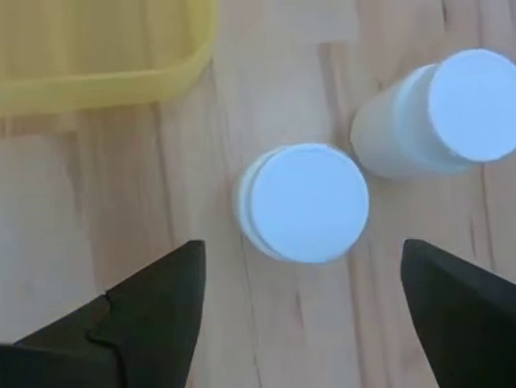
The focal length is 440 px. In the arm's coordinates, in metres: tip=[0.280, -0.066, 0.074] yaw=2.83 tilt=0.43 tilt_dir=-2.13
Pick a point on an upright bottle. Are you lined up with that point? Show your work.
Upright bottle: at (303, 200)
Spot straight below the gripper: (293, 249)
Error right in the image ≈ 0.003 m
Error up in the image ≈ 0.015 m
Image right, in the arm's axes = (cos(yaw), sin(yaw)) = (cos(2.83), sin(2.83)) = (-0.952, 0.307)
Image up, in the arm's axes = (-sin(yaw), cos(yaw)) = (-0.307, -0.952)
Move = error right · image right + error up · image up = 0.003 · (-0.952, 0.307) + 0.015 · (-0.307, -0.952) = (-0.007, -0.013) m
Goal = tip + move = (0.280, -0.066) + (-0.007, -0.013) = (0.273, -0.079) m
Length of the move = √((-0.007)² + (-0.013)²) = 0.015 m
Lined up (within 0.02 m)? 0.015 < 0.02, so yes
